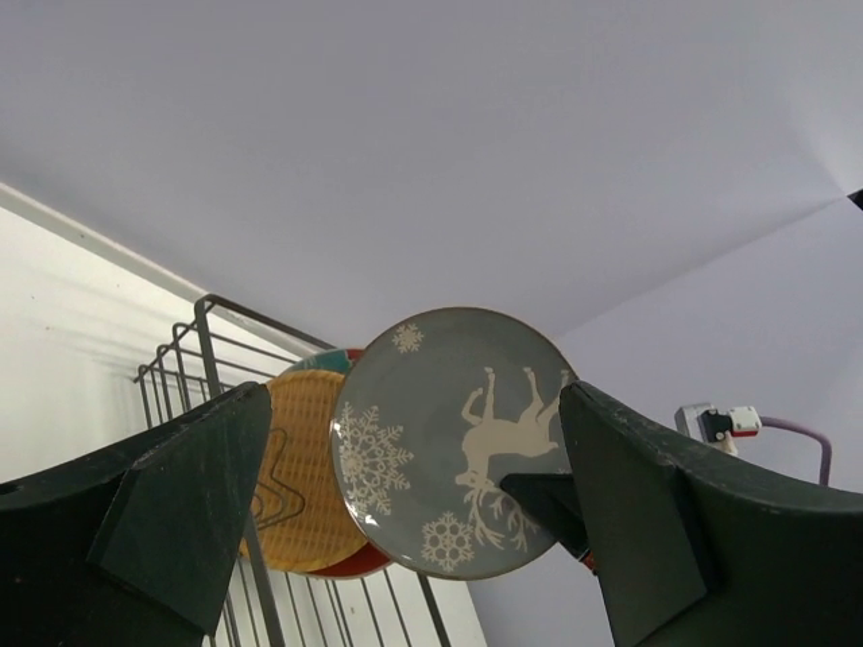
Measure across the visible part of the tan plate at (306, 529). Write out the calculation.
Actual size ~ 17.5 cm
Edge pixels: (288, 374), (315, 568)
Size in pixels = sqrt((315 - 288)**2 + (568 - 374)**2) = 196 px
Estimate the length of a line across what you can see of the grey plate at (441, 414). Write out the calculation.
Actual size ~ 20.0 cm
Edge pixels: (442, 575), (458, 309)
Size in pixels = sqrt((458 - 442)**2 + (575 - 309)**2) = 266 px
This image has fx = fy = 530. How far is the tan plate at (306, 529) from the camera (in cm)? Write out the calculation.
Depth = focal length * actual size / size in pixels = 530 * 17.5 / 196 = 47.3 cm
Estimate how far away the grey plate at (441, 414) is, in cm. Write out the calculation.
Depth = focal length * actual size / size in pixels = 530 * 20.0 / 266 = 39.8 cm
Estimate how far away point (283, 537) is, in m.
0.453
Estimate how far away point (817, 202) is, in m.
0.946
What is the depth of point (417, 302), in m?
0.832
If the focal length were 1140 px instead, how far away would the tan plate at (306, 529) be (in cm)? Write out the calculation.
Depth = focal length * actual size / size in pixels = 1140 * 17.5 / 196 = 101.8 cm
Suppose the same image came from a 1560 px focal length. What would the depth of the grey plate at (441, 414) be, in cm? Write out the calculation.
Depth = focal length * actual size / size in pixels = 1560 * 20.0 / 266 = 117.3 cm
